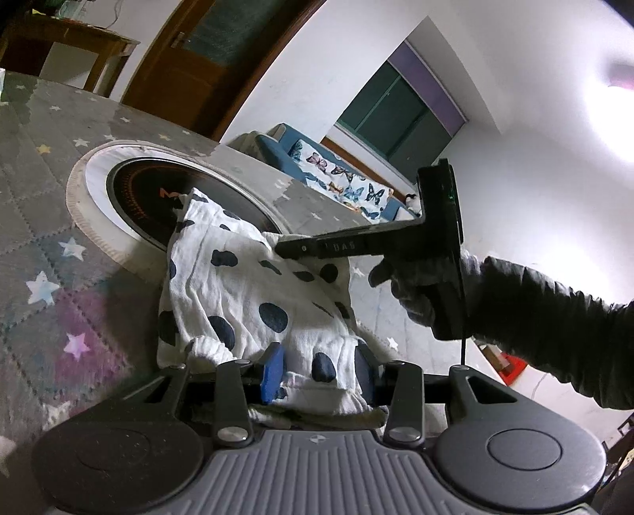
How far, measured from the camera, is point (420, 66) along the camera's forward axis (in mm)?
2676

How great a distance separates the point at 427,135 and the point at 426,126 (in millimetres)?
140

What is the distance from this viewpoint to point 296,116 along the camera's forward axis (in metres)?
2.127

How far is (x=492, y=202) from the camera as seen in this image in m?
3.001

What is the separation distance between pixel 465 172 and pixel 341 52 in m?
2.298

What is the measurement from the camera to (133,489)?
38mm

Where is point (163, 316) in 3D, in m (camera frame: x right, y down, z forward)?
(-0.085, 0.020, 0.145)

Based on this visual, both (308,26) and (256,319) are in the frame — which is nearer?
(256,319)

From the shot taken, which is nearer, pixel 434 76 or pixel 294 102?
pixel 294 102

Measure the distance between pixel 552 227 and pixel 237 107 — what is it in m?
3.241

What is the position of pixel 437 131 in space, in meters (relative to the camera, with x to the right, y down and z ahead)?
(1.591, -1.982, 3.387)

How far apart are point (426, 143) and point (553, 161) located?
171.8 cm

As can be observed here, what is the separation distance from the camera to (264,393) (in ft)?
0.307

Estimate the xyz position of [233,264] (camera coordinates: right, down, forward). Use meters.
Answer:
(-0.057, -0.011, 0.194)

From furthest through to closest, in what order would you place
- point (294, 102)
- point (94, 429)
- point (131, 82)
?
point (294, 102)
point (131, 82)
point (94, 429)

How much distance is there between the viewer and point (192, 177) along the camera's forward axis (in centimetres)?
36.5

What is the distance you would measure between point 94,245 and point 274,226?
0.262 m

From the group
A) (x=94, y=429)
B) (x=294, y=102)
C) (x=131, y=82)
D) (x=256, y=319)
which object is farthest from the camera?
(x=294, y=102)

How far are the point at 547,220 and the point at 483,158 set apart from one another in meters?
1.193

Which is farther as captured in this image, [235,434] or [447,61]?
[447,61]

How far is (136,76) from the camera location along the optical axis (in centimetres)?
138.8

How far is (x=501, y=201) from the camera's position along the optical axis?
9.570ft

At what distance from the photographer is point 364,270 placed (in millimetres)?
487
